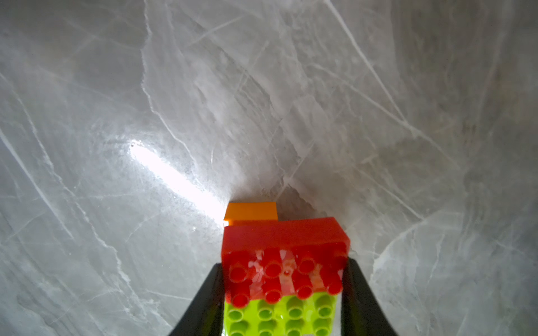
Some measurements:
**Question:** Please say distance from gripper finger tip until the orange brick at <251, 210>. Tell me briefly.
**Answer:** It measures 36 millimeters.

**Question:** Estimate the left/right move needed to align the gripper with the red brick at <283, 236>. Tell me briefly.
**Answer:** My estimate is 7 millimeters right.

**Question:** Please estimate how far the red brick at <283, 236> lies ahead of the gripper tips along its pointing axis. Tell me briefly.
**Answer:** Around 9 millimeters forward.

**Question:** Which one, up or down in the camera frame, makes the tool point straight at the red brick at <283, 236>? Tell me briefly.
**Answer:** Up in the wrist-cam view.

